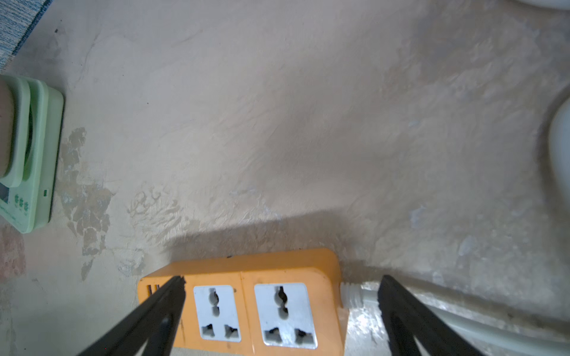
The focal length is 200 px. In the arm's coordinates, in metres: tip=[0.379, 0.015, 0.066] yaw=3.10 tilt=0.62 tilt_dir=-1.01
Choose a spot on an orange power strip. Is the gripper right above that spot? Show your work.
Orange power strip: at (262, 268)
Going straight down, the gripper lands at: (296, 273)
Error right in the picture ≈ -0.023 m
Error up in the picture ≈ -0.002 m
Picture right, in the arm's axes = (cos(yaw), sin(yaw)) = (cos(3.10), sin(3.10)) = (-0.999, 0.042)
Picture up, in the arm's axes = (-sin(yaw), cos(yaw)) = (-0.042, -0.999)
Move = error right · picture right + error up · picture up = -0.023 · (-0.999, 0.042) + (-0.002) · (-0.042, -0.999) = (0.023, 0.001) m
Target = tip + move = (0.379, 0.015) + (0.023, 0.001) = (0.402, 0.016) m
Distance to move = √(0.023² + 0.001²) = 0.023 m
Lined up (within 0.02 m)? 0.023 ≥ 0.02, so no
